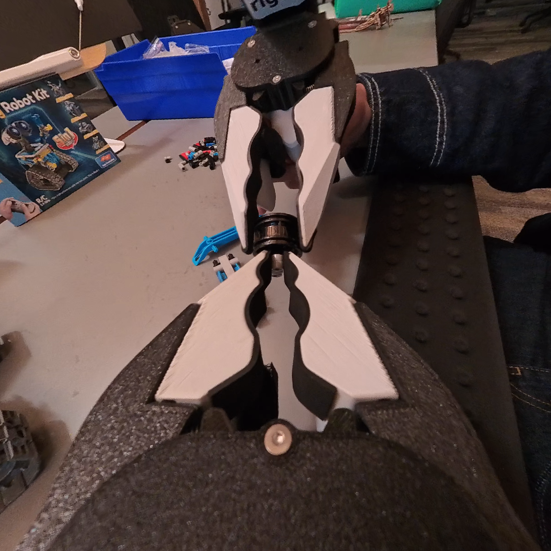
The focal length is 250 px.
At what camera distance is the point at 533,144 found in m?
0.242

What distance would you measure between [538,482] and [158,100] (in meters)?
0.759

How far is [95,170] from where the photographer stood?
42.1 cm

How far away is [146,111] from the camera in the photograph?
0.552m

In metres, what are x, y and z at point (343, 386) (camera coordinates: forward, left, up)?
(0.065, -0.019, -0.030)

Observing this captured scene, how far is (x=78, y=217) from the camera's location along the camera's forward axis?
0.354m

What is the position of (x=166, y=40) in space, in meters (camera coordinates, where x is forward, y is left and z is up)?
(0.595, 0.252, 0.546)

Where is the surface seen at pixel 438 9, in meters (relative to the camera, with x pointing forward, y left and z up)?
(0.891, -0.589, 0.951)

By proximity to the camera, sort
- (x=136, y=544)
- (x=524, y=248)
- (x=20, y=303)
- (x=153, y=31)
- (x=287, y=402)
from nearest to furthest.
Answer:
(x=136, y=544), (x=287, y=402), (x=20, y=303), (x=524, y=248), (x=153, y=31)

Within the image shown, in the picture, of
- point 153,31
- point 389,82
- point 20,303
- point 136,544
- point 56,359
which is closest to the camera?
point 136,544

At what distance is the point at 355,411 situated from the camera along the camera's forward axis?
0.199 feet

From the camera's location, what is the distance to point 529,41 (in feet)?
8.549

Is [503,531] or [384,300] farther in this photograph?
[384,300]

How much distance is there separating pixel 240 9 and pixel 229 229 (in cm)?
161.8

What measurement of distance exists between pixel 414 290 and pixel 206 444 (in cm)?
18.5

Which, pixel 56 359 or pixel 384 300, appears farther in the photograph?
pixel 56 359

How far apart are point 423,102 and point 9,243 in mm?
515

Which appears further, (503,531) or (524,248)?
(524,248)

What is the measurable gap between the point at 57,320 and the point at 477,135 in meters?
0.448

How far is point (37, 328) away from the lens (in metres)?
0.242

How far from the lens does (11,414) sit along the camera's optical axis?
165mm

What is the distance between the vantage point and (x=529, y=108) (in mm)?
230

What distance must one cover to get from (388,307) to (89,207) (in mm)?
418
